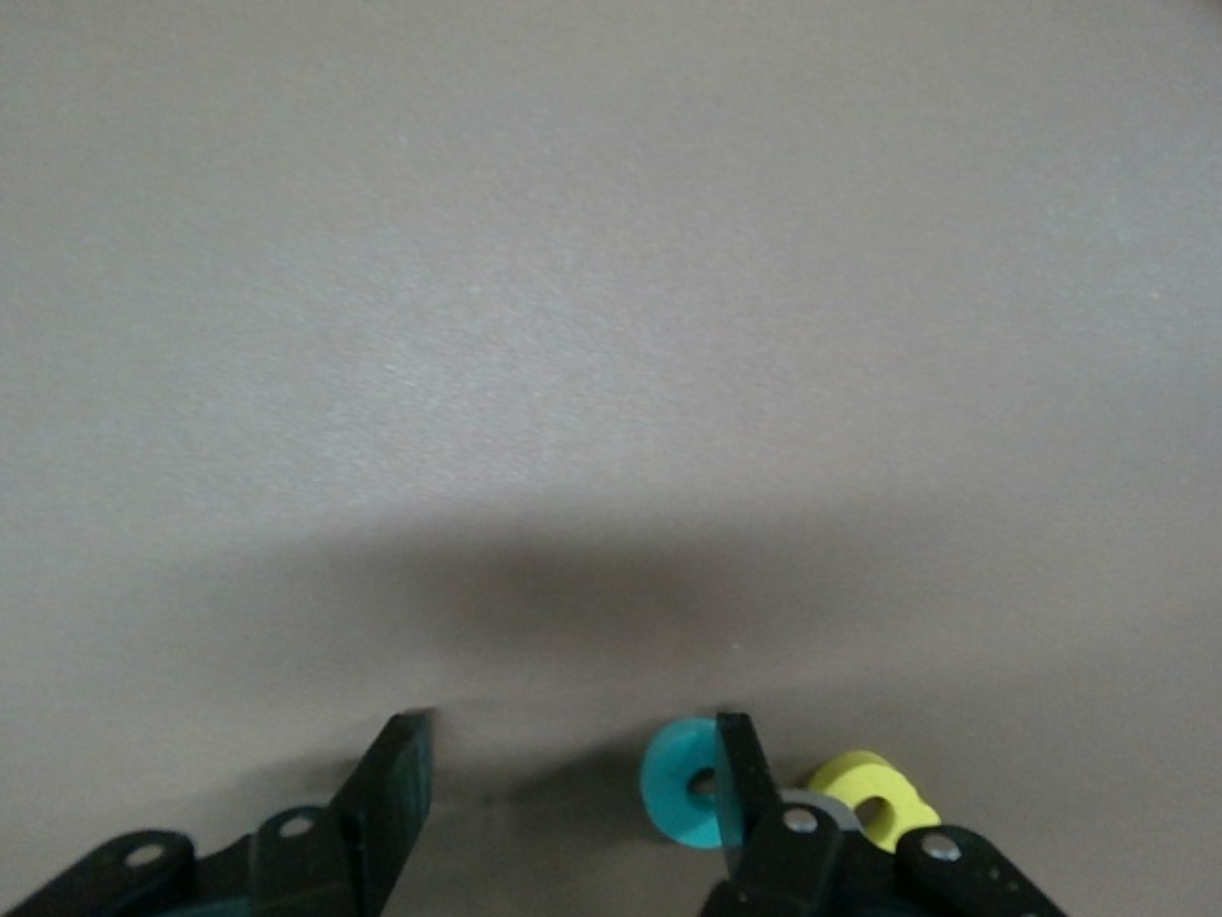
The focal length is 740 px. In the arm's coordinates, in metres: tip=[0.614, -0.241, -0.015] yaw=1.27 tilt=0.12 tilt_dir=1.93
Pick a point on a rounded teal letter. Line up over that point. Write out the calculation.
Rounded teal letter: at (682, 782)
Where the gripper would land: (570, 746)
Error right in the picture ≈ 0.023 m
Error up in the picture ≈ -0.004 m
Picture right, in the arm's axes = (cos(yaw), sin(yaw)) = (cos(1.27), sin(1.27)) = (0.296, 0.955)
Picture up, in the arm's axes = (-sin(yaw), cos(yaw)) = (-0.955, 0.296)
Move = error right · picture right + error up · picture up = 0.023 · (0.296, 0.955) + (-0.004) · (-0.955, 0.296) = (0.011, 0.021) m
Goal = tip + move = (0.614, -0.241) + (0.011, 0.021) = (0.625, -0.220) m
Distance to move = √(0.011² + 0.021²) = 0.024 m
Lined up to begin with (within 0.02 m)? 0.024 ≥ 0.02, so no
